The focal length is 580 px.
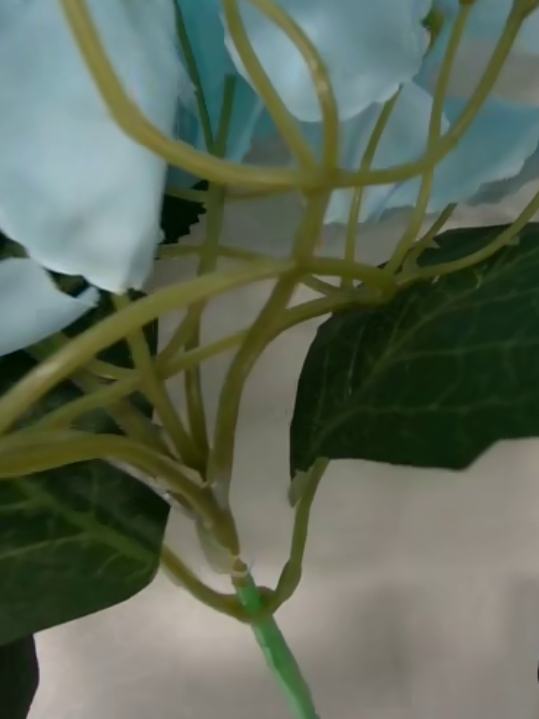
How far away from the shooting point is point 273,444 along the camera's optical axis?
119mm

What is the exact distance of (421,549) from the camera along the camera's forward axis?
0.124m

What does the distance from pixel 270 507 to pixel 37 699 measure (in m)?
0.067

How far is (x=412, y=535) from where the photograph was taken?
124 millimetres

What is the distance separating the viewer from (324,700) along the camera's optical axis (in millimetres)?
131

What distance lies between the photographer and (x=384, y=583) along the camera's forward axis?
0.412ft

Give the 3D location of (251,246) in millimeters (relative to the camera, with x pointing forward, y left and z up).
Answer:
(111, 3, 22)

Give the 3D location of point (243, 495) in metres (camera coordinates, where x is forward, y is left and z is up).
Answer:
(0.121, 0.005, -0.028)

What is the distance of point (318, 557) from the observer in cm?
12.4

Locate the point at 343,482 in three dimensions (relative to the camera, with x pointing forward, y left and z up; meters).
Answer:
(0.121, -0.016, -0.026)

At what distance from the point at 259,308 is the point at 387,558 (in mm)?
61

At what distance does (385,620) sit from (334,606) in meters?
0.012

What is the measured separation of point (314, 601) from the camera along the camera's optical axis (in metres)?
0.126

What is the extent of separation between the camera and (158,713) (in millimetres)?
131

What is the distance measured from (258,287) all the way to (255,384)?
0.020 metres

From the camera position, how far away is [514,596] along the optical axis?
0.127m

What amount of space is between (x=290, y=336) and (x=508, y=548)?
67 mm

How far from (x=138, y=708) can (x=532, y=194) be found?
138 millimetres
